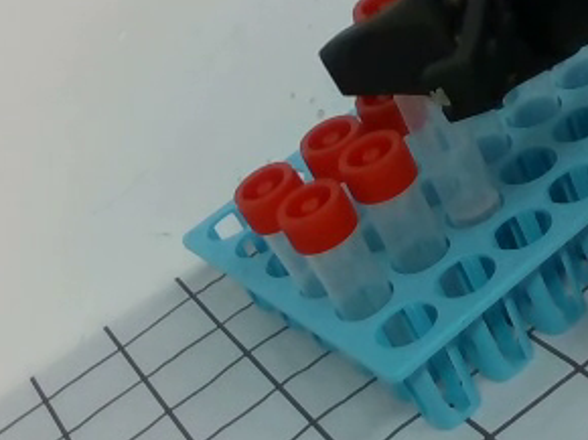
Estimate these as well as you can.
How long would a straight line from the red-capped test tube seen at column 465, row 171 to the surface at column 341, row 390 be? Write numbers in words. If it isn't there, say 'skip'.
Twelve centimetres
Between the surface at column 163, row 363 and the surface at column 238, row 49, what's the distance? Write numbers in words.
Eighteen centimetres
